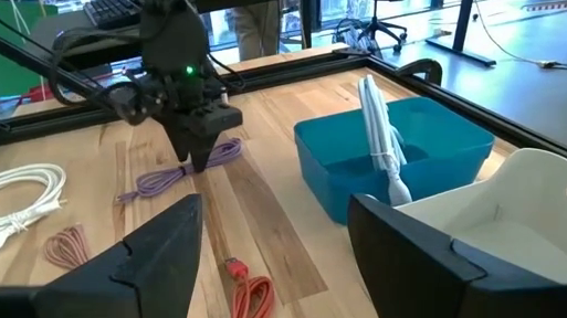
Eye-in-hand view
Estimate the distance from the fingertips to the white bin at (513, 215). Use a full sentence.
Measured at the fingertips, my distance to the white bin at (513, 215) is 34.6 cm.
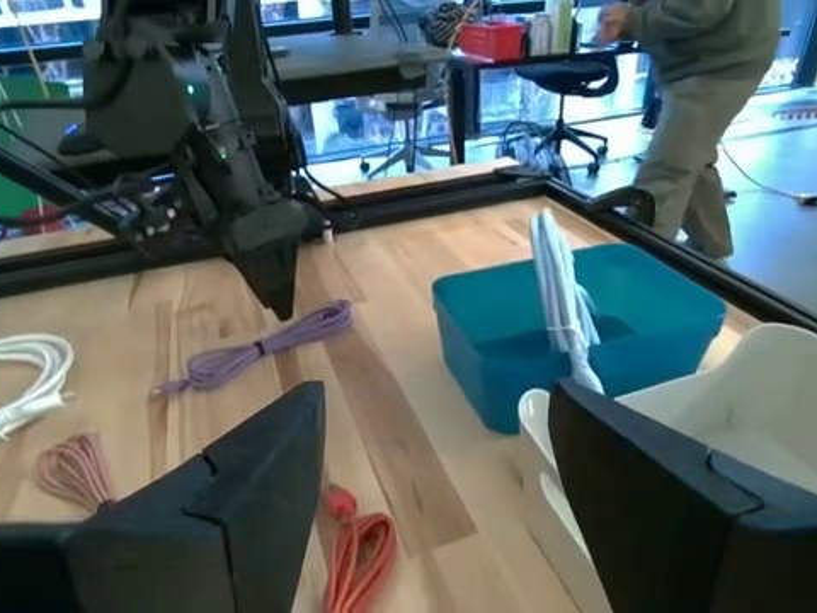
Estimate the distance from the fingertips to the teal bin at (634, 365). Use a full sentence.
Measured at the fingertips, my distance to the teal bin at (634, 365) is 30.3 cm.
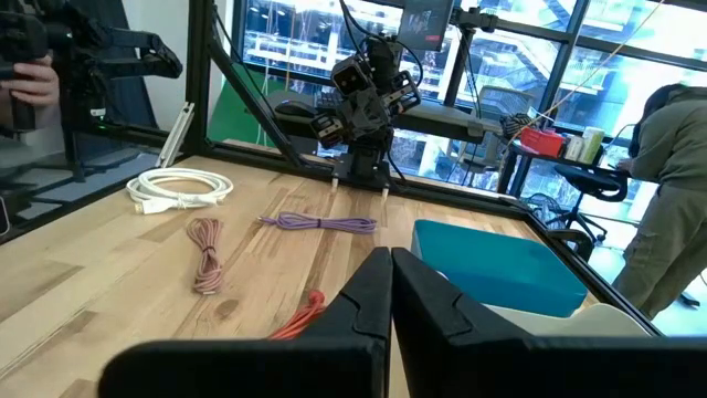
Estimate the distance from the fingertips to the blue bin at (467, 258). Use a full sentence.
Measured at the fingertips, my distance to the blue bin is 42.0 cm.
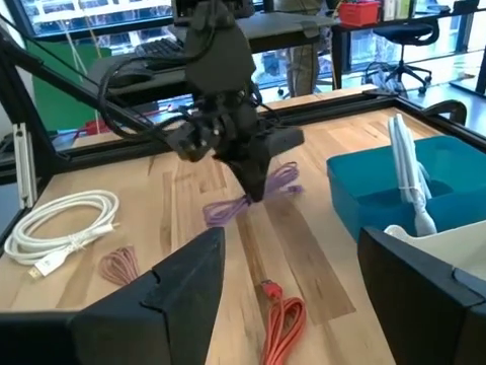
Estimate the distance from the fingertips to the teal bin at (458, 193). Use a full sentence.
Measured at the fingertips, my distance to the teal bin is 29.8 cm.
